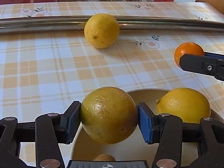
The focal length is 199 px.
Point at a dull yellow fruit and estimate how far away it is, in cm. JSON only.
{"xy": [108, 115], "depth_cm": 12.4}
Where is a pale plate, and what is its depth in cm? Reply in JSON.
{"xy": [145, 95], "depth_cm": 23.2}
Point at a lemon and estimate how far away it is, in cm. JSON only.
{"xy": [184, 105], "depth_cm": 19.3}
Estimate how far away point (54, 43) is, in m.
0.319
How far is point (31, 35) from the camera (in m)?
0.324
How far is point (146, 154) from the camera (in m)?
0.193
